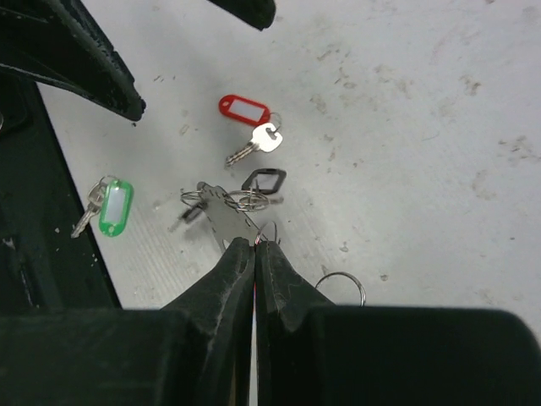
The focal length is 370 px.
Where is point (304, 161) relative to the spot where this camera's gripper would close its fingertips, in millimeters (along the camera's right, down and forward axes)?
(35, -53, 164)

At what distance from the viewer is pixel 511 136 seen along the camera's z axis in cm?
30.9

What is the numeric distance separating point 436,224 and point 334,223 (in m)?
0.080

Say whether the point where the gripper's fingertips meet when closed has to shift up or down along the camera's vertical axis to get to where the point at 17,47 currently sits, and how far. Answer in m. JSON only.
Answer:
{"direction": "up", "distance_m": 0.074}

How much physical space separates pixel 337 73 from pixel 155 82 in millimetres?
171

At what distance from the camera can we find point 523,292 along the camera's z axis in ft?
0.904

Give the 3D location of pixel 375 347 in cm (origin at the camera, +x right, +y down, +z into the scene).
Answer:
(0.9, 1.3, 3.2)

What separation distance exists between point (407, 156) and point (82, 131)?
29.2cm

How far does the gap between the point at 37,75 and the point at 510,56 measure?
1.213 feet

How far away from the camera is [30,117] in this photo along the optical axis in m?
0.338

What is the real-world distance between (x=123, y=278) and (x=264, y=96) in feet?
0.651

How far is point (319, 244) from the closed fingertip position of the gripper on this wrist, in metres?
0.152

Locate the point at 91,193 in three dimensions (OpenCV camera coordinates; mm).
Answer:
(-157, -9, 317)

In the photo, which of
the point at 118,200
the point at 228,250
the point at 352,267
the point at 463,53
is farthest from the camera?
the point at 463,53

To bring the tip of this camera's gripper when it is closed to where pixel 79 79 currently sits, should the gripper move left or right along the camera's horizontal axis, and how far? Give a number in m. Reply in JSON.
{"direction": "left", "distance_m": 0.059}

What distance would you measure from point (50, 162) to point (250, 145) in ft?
0.604

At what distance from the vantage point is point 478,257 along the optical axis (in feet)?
0.932

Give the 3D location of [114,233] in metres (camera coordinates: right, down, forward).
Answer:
(-0.131, 0.026, 0.304)

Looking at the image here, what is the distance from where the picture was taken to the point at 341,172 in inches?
12.17

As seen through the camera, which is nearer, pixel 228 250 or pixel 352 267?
pixel 228 250

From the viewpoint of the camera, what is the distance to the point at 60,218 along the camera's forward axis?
0.313 m

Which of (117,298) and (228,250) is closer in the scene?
(228,250)

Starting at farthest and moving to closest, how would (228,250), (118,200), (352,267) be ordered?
(118,200) → (352,267) → (228,250)

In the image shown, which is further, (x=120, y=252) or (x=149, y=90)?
(x=149, y=90)

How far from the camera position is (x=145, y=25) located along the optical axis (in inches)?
14.27

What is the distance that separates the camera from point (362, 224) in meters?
0.296

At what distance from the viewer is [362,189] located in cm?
30.4
